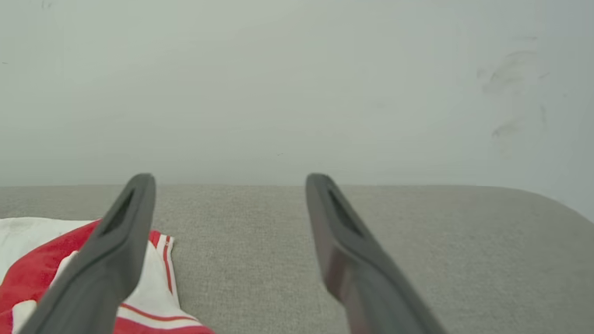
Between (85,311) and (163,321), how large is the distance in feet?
0.595

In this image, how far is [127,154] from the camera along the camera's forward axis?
666mm

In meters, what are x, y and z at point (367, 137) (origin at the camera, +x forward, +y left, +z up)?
(0.679, -0.116, 0.051)

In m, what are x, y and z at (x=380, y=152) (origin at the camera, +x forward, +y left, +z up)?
(0.692, -0.140, 0.026)

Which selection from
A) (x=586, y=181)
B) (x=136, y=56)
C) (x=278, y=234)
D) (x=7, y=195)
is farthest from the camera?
(x=586, y=181)

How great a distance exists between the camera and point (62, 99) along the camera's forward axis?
620 mm

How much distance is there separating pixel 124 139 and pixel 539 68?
2.283ft

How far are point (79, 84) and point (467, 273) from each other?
2.079ft

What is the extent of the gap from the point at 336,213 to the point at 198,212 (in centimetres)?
35.3

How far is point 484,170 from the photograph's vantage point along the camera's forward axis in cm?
71.4

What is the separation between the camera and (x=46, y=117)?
63.0 cm

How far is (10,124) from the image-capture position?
2.069ft

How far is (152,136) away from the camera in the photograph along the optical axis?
65.6 cm

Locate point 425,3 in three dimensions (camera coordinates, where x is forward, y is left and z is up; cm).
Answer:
(60.4, -18.9, 24.6)

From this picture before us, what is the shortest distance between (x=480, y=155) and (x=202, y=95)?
1.589 feet

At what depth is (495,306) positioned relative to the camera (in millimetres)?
321

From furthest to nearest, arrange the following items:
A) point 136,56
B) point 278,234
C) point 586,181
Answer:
point 586,181 → point 136,56 → point 278,234

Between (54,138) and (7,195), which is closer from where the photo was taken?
(7,195)

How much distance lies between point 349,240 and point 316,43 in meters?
0.571

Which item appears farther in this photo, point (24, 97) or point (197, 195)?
point (24, 97)

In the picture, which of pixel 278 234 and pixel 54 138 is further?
pixel 54 138

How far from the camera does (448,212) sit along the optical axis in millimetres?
460

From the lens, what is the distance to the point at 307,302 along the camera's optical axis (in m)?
0.304
